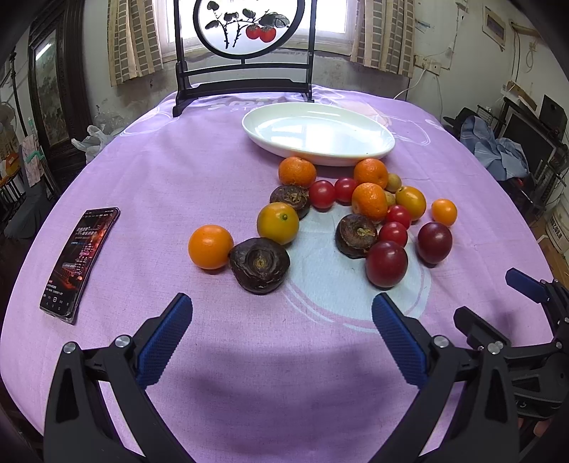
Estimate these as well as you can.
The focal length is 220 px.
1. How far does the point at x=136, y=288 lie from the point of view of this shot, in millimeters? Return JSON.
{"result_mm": 165}
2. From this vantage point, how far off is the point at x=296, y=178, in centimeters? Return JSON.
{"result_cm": 23.2}
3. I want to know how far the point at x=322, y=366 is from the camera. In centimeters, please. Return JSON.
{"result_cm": 13.2}
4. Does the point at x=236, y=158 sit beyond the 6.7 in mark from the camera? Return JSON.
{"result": true}
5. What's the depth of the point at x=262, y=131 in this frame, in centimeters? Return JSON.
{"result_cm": 34.5}
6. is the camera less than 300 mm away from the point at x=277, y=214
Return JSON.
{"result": true}
